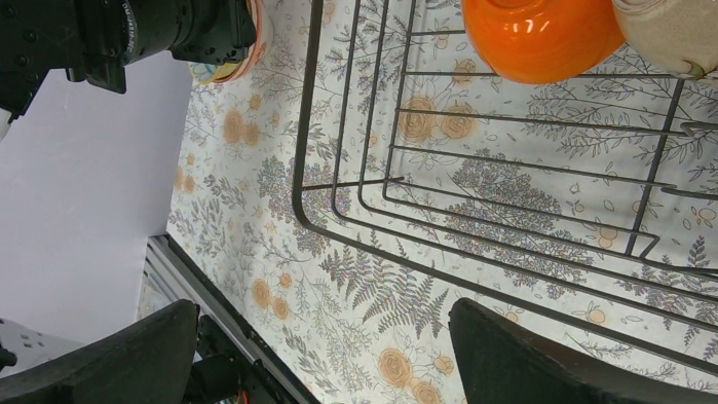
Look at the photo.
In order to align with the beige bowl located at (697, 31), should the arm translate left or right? right
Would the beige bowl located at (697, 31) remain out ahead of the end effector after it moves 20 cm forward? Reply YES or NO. NO
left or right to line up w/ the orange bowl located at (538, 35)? right
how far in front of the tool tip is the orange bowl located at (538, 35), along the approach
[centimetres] 17.9 cm
